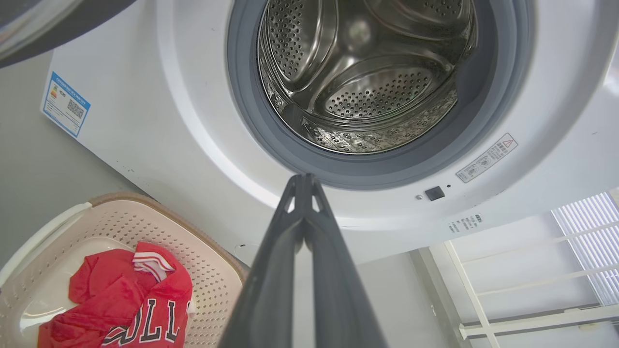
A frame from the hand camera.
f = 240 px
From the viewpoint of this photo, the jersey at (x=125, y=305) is 0.335 m away.
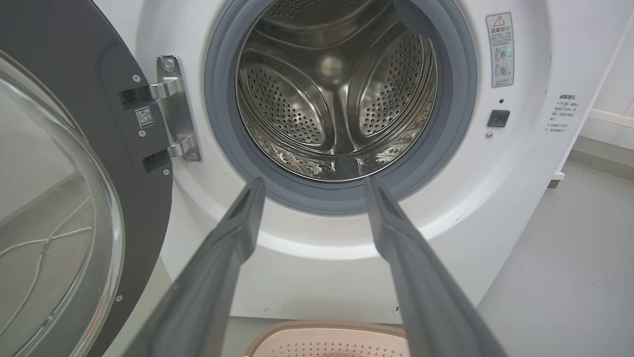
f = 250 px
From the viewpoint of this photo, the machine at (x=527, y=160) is 0.318 m away.
